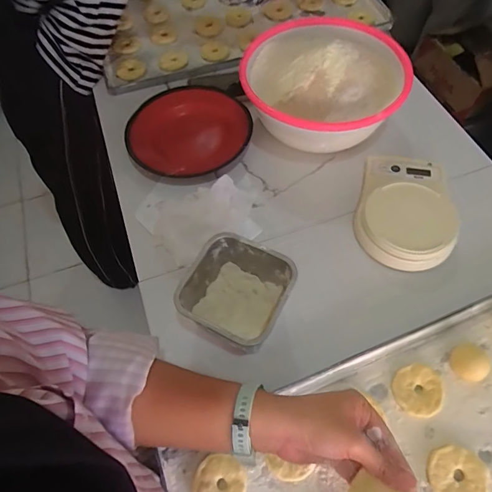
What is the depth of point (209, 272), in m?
0.442
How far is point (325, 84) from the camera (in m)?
0.603
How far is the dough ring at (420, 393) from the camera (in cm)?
46.6
